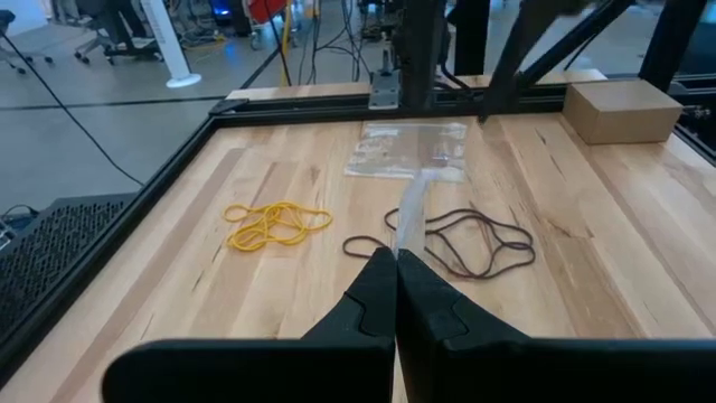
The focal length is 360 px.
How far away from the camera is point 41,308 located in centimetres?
35.3

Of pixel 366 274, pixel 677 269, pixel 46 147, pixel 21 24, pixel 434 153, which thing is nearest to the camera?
pixel 366 274

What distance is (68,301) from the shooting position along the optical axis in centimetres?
36.8

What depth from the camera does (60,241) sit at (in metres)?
0.69

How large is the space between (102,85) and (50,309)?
12.674ft

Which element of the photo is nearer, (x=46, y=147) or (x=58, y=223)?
(x=58, y=223)

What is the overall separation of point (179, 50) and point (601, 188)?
11.253 ft

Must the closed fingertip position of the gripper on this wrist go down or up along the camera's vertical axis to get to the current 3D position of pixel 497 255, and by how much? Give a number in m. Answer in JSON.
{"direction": "down", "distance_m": 0.032}

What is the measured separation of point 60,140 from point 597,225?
317.6cm

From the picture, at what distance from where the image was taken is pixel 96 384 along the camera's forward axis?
300mm

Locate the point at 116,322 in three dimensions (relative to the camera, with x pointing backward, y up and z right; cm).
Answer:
(-34.7, -11.3, -23.6)

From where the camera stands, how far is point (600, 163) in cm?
46.9

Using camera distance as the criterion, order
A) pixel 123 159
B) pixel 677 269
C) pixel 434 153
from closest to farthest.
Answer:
pixel 677 269 → pixel 434 153 → pixel 123 159

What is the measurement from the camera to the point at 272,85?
9.556 feet

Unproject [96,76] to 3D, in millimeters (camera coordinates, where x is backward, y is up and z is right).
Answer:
(-3591, 1293, -2645)

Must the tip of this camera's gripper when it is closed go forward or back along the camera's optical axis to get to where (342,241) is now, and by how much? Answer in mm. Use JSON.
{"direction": "forward", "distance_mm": 295}

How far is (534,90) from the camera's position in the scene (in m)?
0.61

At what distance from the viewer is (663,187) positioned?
422 millimetres

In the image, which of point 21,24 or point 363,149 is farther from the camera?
point 21,24

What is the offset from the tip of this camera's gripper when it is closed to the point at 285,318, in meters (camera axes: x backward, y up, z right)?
(-0.224, -0.085, -0.079)

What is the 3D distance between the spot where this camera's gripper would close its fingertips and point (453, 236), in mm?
299

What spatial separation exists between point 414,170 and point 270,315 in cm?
27.0

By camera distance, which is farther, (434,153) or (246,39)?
(246,39)

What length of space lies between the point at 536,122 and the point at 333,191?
1.133ft

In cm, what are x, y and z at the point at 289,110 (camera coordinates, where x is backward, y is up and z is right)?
(-66.5, 17.5, -13.2)

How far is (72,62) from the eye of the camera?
404.6 centimetres

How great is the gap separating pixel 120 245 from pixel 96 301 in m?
0.08
